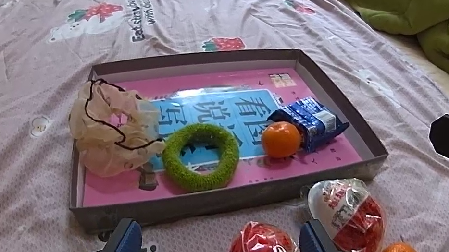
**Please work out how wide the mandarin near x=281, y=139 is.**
4cm wide.

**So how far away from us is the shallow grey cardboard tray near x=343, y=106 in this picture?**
Roughly 34cm from the viewpoint.

